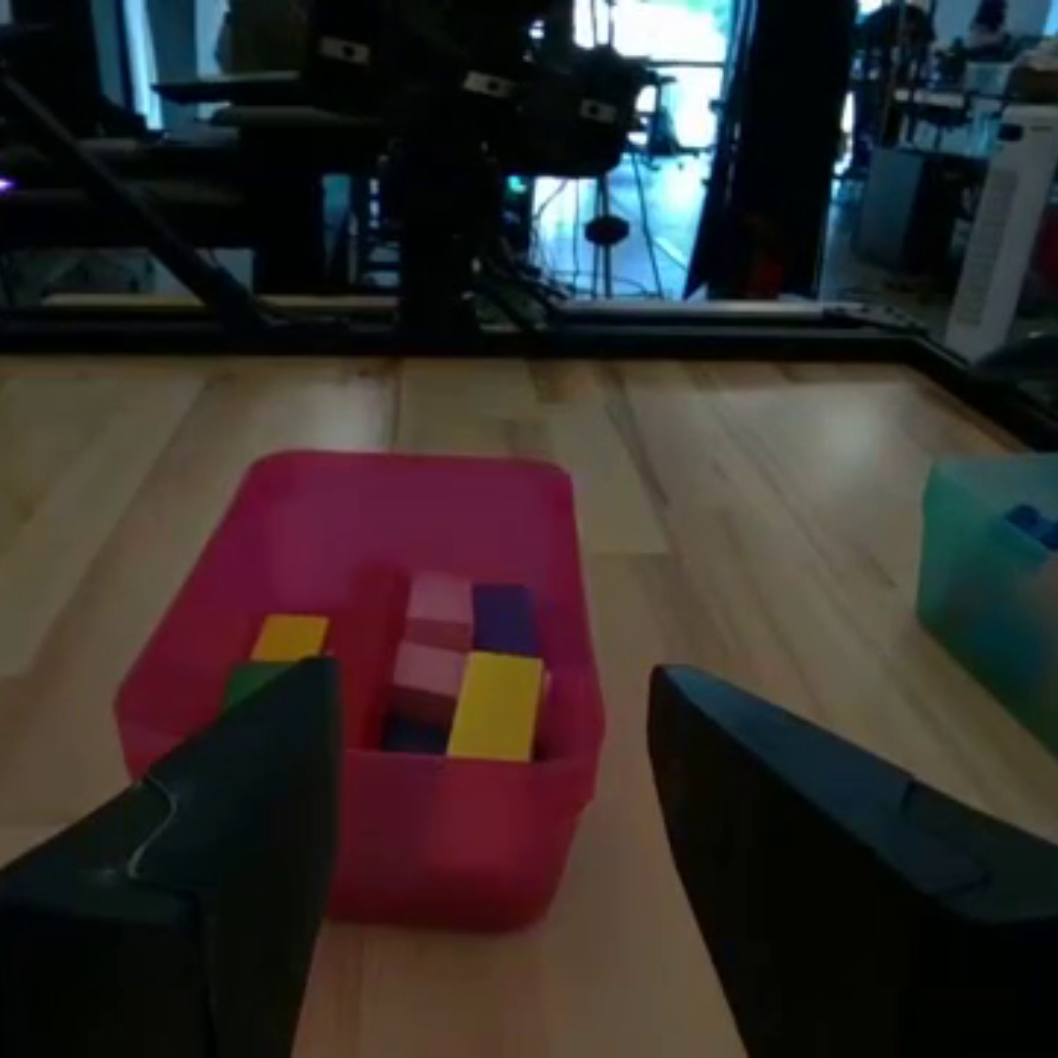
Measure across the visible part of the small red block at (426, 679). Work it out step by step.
Actual size ≈ 2.6 cm
Endpoints: (418, 721), (433, 646)
Size in the image = √((433 - 418)² + (721 - 646)²) = 76 px
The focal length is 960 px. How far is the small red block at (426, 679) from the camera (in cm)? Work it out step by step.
Depth = focal length · actual size / size in the image = 960 · 2.6 / 76 = 32.8 cm
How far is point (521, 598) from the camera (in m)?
0.385
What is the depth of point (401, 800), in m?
0.233
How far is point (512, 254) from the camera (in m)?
0.752
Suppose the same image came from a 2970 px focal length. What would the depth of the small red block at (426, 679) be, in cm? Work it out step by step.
Depth = focal length · actual size / size in the image = 2970 · 2.6 / 76 = 101.6 cm
